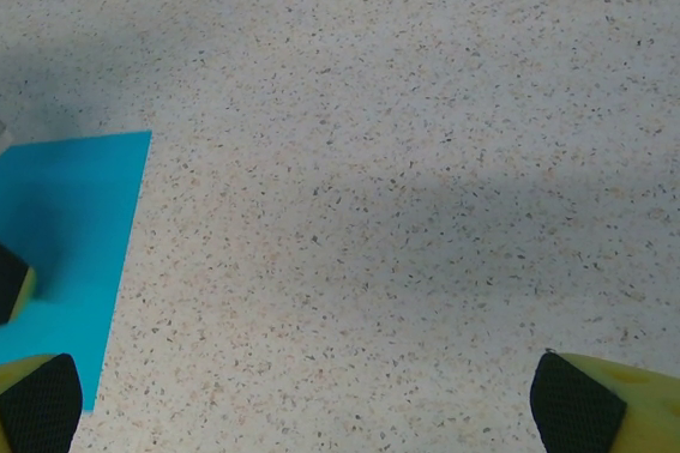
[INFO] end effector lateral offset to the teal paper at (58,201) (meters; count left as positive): 0.180
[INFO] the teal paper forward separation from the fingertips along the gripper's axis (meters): 0.242
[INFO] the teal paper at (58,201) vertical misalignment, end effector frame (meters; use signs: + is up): -0.080
